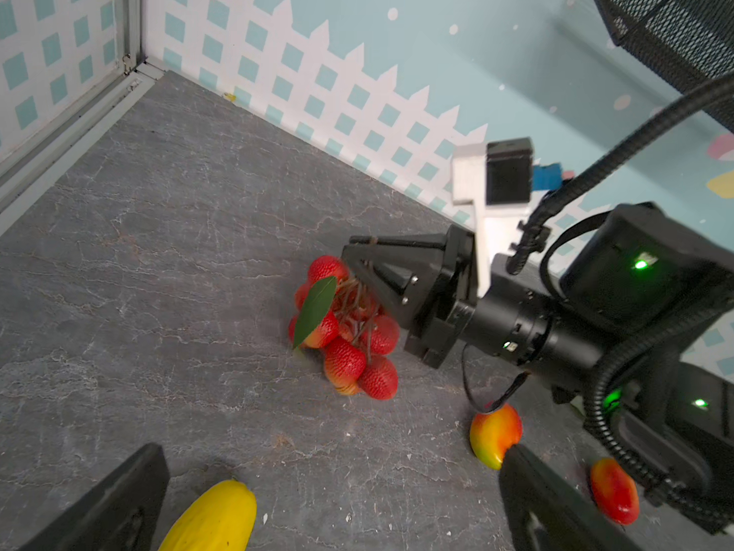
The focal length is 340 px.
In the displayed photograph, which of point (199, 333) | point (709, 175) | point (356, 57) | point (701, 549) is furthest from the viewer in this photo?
point (709, 175)

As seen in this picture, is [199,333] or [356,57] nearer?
[199,333]

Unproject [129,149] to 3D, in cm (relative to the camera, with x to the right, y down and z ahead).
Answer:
(-29.8, -14.7, 38.8)

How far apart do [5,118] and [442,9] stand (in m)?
0.557

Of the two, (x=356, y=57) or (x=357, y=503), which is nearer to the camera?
(x=357, y=503)

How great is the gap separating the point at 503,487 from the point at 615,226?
0.585 feet

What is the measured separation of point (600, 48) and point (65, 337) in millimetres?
727

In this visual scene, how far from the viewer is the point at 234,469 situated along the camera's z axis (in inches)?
11.27

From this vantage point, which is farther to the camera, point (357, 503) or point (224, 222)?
point (224, 222)

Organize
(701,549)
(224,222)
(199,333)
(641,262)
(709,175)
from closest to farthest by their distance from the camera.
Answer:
(641,262), (199,333), (224,222), (701,549), (709,175)

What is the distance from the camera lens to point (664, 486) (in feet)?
0.726

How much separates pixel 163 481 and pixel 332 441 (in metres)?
0.278

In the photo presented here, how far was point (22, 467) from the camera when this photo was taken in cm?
21.6

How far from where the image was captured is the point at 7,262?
26.8 centimetres

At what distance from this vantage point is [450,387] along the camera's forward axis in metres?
0.466

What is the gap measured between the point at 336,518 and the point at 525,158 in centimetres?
31.8

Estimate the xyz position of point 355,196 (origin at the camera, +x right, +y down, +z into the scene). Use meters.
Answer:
(-0.022, -0.125, 0.569)

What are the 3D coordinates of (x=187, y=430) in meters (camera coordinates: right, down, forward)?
(-0.159, 0.128, 0.281)

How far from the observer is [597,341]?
251 mm

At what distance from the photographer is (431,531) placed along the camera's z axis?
354 mm

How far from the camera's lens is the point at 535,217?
0.725 feet

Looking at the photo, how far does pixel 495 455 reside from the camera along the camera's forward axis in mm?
401

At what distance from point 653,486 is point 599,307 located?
106 mm
